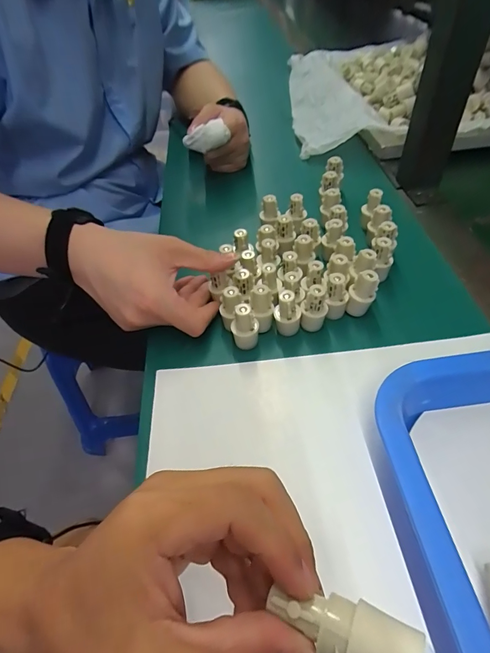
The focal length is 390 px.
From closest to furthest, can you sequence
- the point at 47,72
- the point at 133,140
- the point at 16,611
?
the point at 16,611, the point at 47,72, the point at 133,140

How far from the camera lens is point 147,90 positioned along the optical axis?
64.6cm

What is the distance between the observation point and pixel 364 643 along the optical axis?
0.128 metres

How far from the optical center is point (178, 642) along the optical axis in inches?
5.33

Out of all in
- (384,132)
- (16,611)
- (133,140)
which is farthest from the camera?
(133,140)

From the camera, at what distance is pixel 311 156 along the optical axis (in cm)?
55.8

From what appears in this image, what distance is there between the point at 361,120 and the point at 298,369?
1.340 feet

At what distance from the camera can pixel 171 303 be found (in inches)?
12.22

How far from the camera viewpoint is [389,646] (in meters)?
0.127

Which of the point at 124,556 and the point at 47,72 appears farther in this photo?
the point at 47,72

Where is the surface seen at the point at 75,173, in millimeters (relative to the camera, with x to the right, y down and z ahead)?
(-249, -225, 565)

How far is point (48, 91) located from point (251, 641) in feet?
1.978

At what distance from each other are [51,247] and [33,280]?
286mm

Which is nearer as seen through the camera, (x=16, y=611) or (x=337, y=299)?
(x=16, y=611)

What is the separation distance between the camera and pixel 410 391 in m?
0.266

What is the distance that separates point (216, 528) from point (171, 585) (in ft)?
0.093

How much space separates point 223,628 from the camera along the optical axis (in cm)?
13.9

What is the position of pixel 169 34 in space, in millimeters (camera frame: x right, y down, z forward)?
(-126, -488, 644)

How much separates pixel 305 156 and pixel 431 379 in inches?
16.32

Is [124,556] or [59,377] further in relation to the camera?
[59,377]

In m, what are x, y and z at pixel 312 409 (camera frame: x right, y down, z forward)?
(0.052, 0.064, 0.297)

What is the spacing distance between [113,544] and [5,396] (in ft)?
4.169

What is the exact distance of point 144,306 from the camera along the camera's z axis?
312 millimetres
